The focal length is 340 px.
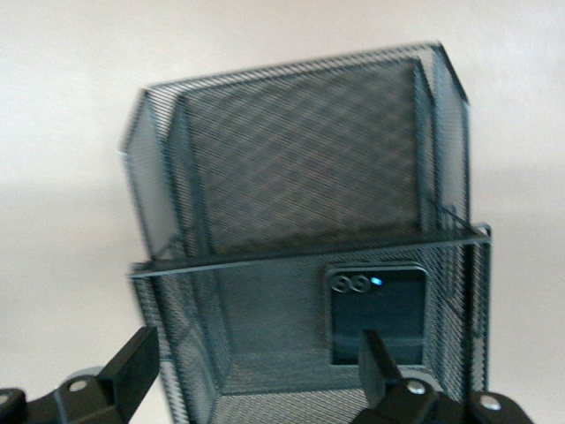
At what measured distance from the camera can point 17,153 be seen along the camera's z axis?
0.388 meters

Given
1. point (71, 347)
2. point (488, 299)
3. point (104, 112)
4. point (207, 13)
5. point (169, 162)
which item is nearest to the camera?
point (488, 299)

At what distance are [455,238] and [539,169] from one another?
198 millimetres

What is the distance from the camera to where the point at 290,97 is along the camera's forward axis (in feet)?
1.148

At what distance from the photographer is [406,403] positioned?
9.8 centimetres

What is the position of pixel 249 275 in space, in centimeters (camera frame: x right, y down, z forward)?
(-4.1, 7.2, 39.9)

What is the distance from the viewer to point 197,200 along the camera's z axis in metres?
0.369

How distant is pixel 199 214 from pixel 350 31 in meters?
0.242

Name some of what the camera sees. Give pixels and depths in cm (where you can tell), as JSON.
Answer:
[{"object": "black mesh basket", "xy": [300, 159]}, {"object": "small black folded phone", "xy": [377, 313], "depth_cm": 25.1}]

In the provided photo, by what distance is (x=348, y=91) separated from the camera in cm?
34.4

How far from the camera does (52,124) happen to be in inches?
14.84

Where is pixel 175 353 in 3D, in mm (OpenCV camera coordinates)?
(-93, 120, 290)

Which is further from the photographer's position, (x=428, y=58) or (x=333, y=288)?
(x=428, y=58)

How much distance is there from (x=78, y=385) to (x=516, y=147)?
0.407 meters

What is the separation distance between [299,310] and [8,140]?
0.388 m

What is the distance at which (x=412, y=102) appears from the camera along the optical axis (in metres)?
0.342

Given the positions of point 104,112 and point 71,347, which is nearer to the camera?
point 104,112

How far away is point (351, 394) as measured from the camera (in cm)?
39.8
